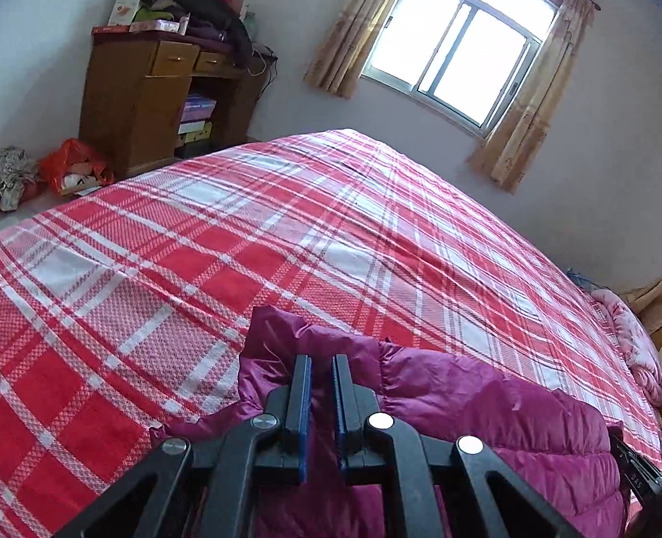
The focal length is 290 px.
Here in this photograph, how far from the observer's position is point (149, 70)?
33.24 inches

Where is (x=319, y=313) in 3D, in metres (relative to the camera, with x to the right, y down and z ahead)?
(-0.008, 0.031, 0.200)

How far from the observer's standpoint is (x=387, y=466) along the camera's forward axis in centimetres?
6.0

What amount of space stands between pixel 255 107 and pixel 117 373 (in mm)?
2242

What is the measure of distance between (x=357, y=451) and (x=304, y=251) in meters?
0.199

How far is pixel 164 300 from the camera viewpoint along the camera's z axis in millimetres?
150

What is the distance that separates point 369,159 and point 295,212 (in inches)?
18.82

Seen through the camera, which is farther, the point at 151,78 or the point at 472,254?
the point at 151,78

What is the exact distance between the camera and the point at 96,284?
13.3cm

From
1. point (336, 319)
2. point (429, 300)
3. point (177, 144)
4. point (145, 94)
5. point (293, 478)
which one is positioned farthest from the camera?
point (177, 144)

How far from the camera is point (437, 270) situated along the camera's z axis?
351mm

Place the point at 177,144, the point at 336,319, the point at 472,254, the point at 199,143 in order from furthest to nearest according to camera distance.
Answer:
the point at 199,143 → the point at 177,144 → the point at 472,254 → the point at 336,319

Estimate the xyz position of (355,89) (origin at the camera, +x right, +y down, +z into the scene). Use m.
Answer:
(0.174, -1.211, 1.707)

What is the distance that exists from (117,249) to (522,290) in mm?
615

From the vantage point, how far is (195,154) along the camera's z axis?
5.351 ft

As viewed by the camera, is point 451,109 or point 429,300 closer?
point 429,300

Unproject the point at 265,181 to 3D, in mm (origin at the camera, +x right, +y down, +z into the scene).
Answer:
(-77, -106, 338)

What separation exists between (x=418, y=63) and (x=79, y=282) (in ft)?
7.129

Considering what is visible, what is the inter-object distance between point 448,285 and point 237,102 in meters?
1.861

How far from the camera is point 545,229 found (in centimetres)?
171.2

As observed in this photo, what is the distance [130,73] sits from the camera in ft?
2.755

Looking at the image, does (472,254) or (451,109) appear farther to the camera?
(451,109)

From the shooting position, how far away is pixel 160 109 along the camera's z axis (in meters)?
1.052
